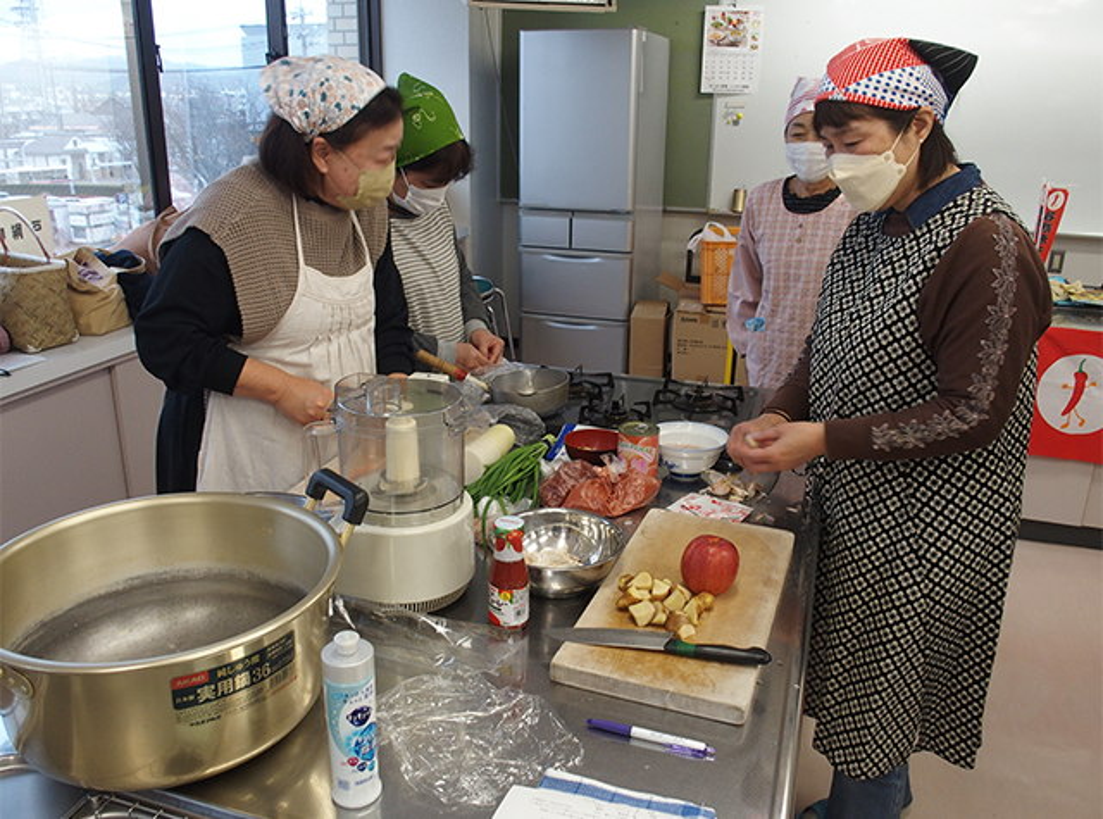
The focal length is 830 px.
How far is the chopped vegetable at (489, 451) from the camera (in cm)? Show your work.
Opposite edges: (464, 477), (514, 432)
Real size ≈ 12.5 cm
Size in pixels = √((514 − 464)² + (477 − 432)²) = 67 px
Distance = focal length × real size / size in pixels = 830 × 12.5 / 67 = 154.9 cm
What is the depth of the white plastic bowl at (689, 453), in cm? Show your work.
Opposite edges: (658, 443), (726, 443)
Real size ≈ 14.4 cm
Size in pixels = 726 − 658 = 68 px
Distance = focal length × real size / size in pixels = 830 × 14.4 / 68 = 175.8 cm
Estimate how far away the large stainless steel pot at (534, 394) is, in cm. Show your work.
Opposite edges: (489, 386), (568, 394)
Real size ≈ 19.2 cm
Size in pixels = √((568 − 489)² + (394 − 386)²) = 79 px
Distance = focal length × real size / size in pixels = 830 × 19.2 / 79 = 201.7 cm
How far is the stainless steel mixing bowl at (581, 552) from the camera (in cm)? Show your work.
Opposite edges: (523, 544), (624, 544)
Real size ≈ 16.3 cm
Size in pixels = 624 − 523 = 101 px
Distance = focal length × real size / size in pixels = 830 × 16.3 / 101 = 134.0 cm
